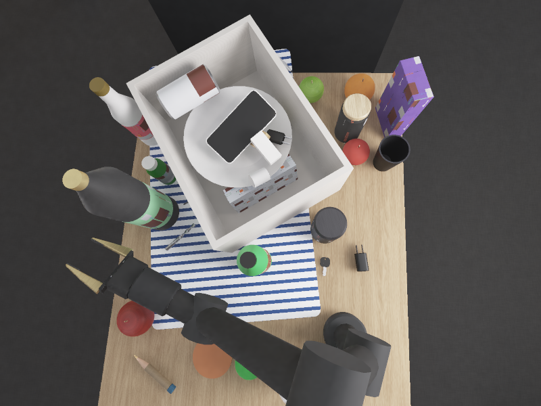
Distance between the bottle located at <122, 197> and the marker located at <157, 375> please
A rough figure will do.
They're about 0.42 m apart.
How far from the spot at pixel <19, 316> is the plug located at <361, 260>? A rough figure will do.
They're about 1.79 m apart.
Using depth, how far is the spot at pixel <193, 134> from the spot at pixel <163, 120>? A rough figure will do.
I'd say 0.14 m.
So how far away from us is the bottle located at <122, 197> in this picture? A rough figure will do.
The bottle located at <122, 197> sits about 0.51 m away.
Can you see whether the marker located at <157, 375> or the spot at pixel <433, 266> is farther from the camera?
The spot at pixel <433, 266>, it's more distant.
Guess how far the plug located at <361, 260> is from the lens. A rough figure will do.
It's about 0.67 m away.
